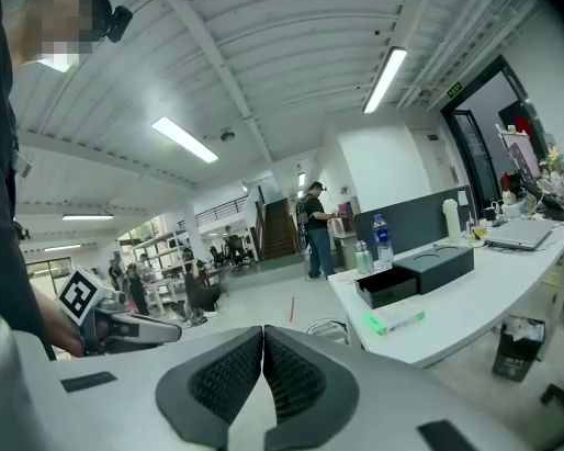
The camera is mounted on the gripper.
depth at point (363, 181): 2.60 metres.
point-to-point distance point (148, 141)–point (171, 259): 2.70 metres.
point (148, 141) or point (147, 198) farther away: Point (147, 198).
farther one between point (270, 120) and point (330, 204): Point (330, 204).
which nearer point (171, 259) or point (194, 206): Point (171, 259).
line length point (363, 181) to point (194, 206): 3.90 metres.
